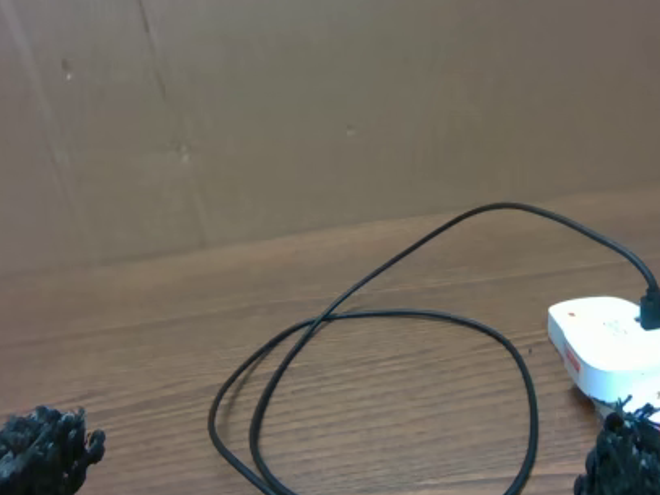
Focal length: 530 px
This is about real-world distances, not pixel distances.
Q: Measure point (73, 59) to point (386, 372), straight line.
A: 46.5 centimetres or so.
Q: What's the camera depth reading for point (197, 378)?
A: Point (197, 378) sits about 42.2 centimetres away.
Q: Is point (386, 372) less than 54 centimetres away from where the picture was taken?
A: yes
